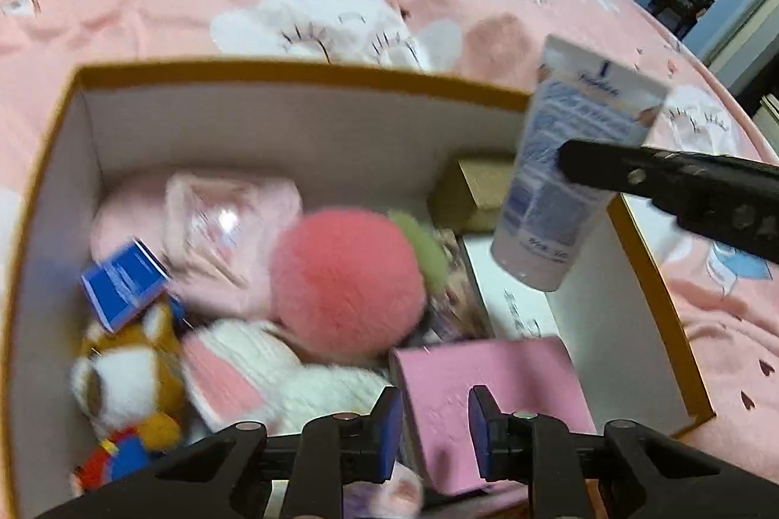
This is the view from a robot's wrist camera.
If the pink wallet at pixel [525, 373] marks the destination, how far should the pompom at pixel [346, 276] travel left/right, up/down and forward/back as the camera sees it? [inches]
Answer:
Right by 3.5 inches; down by 2.0 inches; forward by 1.6 inches.
Does the pompom exceed the width that fits between gripper fingers opened to 6 inches?
Answer:
No.
